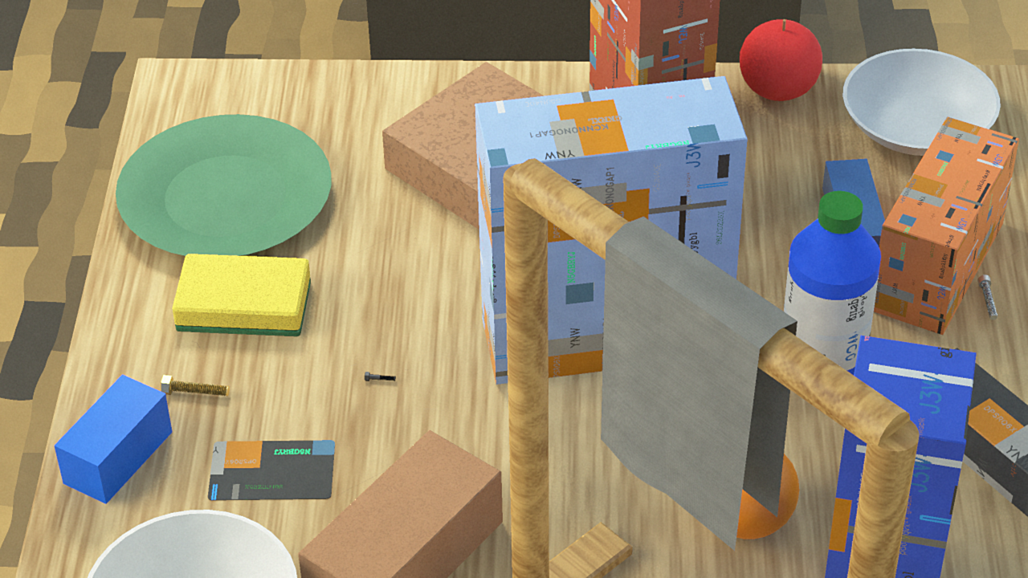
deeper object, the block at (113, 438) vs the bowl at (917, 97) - The bowl
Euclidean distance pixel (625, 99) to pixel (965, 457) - 0.35 meters
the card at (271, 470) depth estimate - 1.57 meters
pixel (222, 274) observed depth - 1.68 meters
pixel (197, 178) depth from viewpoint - 1.79 meters
